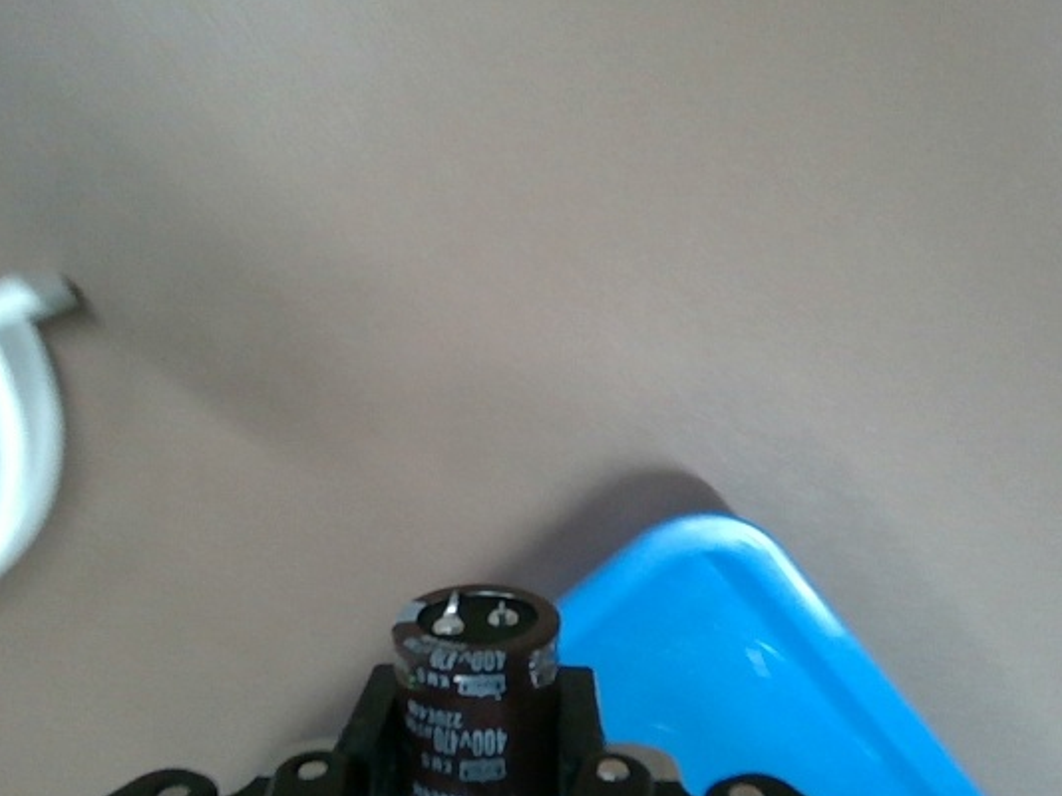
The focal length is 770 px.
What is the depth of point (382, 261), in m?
0.268
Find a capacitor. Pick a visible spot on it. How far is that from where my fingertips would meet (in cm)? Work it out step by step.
Where the fingertips would meet: pixel (481, 737), depth ≈ 16.4 cm
Capacitor: pixel (476, 647), depth ≈ 13.0 cm
Forward = object depth - fingertip depth = 13.0 - 16.4 = -3.4 cm
Right of the fingertips ≈ 0.1 cm
Down from the fingertips ≈ -2.8 cm
Distance = √(forward² + right² + down²) = √((-3.4)² + 0.1² + (-2.8)²) = 4.4 cm
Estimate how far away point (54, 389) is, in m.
0.265
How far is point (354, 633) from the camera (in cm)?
30.5
